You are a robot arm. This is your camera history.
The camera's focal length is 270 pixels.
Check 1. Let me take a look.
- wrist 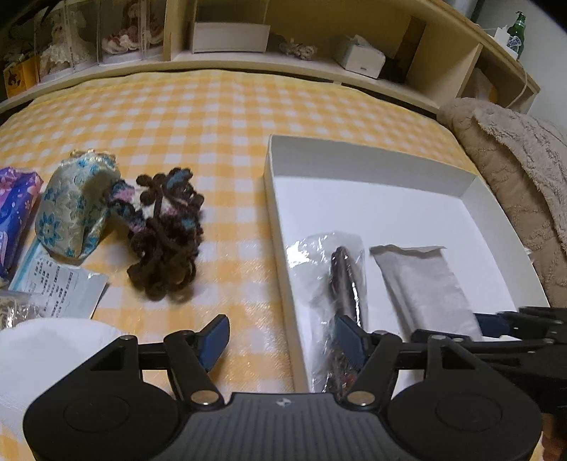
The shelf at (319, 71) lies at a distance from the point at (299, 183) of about 36.9 cm.
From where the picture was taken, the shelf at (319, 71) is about 45.6 cm away.
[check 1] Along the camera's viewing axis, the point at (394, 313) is 20.8 cm out.
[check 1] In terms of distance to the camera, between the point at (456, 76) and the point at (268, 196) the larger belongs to the point at (456, 76).
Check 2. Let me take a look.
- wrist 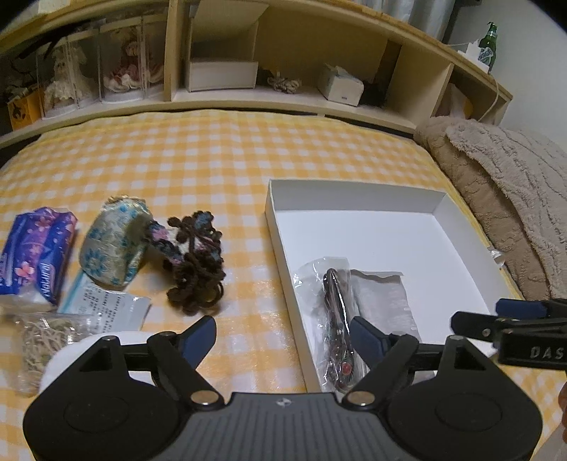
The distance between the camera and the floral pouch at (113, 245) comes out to 22.4 cm.
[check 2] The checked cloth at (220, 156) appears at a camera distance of 39.7 cm.
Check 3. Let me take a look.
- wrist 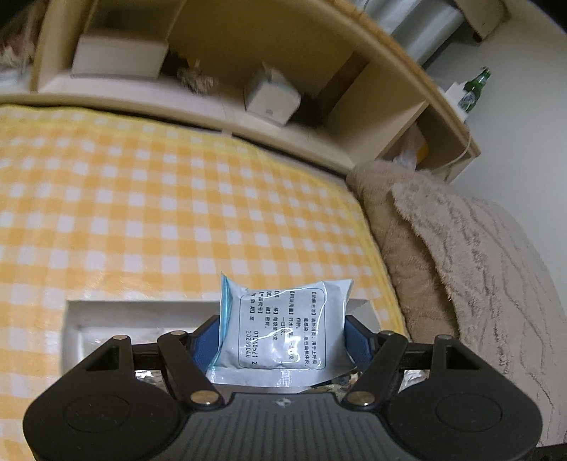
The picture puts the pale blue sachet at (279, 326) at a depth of 12.6 cm.
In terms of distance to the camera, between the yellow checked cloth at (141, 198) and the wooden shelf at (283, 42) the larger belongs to the wooden shelf.
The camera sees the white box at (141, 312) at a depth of 18.1 cm.
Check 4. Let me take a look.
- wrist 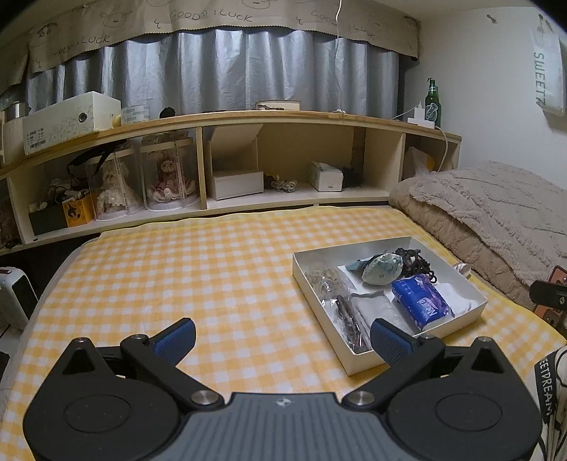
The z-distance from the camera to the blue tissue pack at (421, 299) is 39.4 cm.
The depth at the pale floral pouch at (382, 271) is 48.2 cm.
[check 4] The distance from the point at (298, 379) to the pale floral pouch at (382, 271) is 26.3 cm.
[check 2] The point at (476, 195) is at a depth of 46.6 cm.
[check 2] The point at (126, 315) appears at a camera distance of 22.3 cm.
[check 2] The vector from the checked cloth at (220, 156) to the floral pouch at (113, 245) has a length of 23.9 cm.
